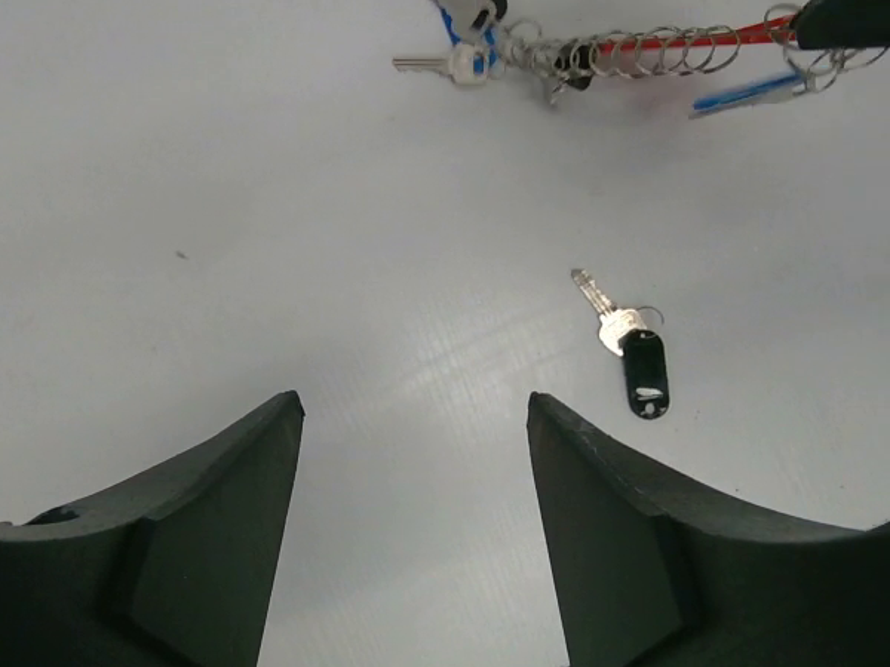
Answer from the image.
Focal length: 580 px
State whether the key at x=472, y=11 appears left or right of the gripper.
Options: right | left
right
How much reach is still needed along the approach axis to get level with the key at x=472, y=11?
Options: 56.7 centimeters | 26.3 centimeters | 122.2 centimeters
26.3 centimeters
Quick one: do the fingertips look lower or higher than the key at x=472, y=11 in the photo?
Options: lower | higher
lower
